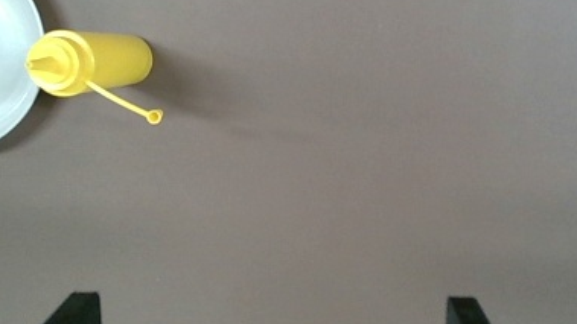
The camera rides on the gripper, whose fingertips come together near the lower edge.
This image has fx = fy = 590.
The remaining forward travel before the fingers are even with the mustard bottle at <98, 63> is 28 centimeters.
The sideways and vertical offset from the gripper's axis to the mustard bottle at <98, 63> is 15 centimeters left and 5 centimeters up.
